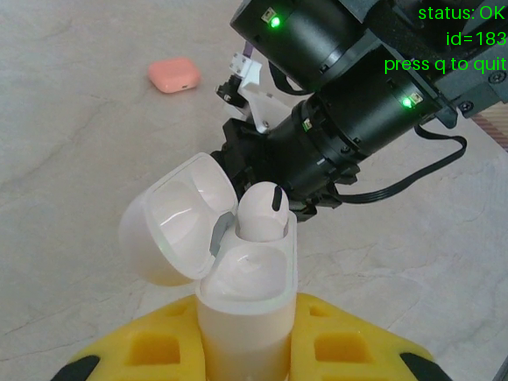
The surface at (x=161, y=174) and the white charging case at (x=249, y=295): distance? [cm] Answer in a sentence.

In the real scene, the surface at (x=161, y=174) and the white charging case at (x=249, y=295) are separated by 28.6 cm, point to point.

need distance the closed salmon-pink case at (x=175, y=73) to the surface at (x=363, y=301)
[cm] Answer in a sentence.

Going straight from the closed salmon-pink case at (x=175, y=73) to the surface at (x=363, y=301) covers 31.9 cm.

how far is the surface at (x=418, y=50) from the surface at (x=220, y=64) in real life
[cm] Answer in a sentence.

The segment joining the surface at (x=220, y=64) and the surface at (x=418, y=50) has a length of 34.7 cm.

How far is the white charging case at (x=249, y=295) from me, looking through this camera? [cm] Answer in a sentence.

The depth of the white charging case at (x=249, y=295) is 6.8 cm.

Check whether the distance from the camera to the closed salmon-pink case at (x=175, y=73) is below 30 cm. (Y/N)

N

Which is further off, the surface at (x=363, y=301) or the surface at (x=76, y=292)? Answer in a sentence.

Of the two, the surface at (x=363, y=301) and the surface at (x=76, y=292), the farther is the surface at (x=363, y=301).

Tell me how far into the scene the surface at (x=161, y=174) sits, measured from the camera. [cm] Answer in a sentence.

The z-distance from the camera to the surface at (x=161, y=174) is 33.7 cm.

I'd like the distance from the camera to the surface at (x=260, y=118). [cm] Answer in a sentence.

In camera coordinates, the surface at (x=260, y=118) has a depth of 26.9 cm.

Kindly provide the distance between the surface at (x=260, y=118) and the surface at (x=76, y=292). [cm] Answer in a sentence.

The segment joining the surface at (x=260, y=118) and the surface at (x=76, y=292) has a length of 19.2 cm.

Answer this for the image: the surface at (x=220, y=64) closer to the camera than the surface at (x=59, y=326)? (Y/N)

N

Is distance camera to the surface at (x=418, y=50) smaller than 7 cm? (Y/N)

N

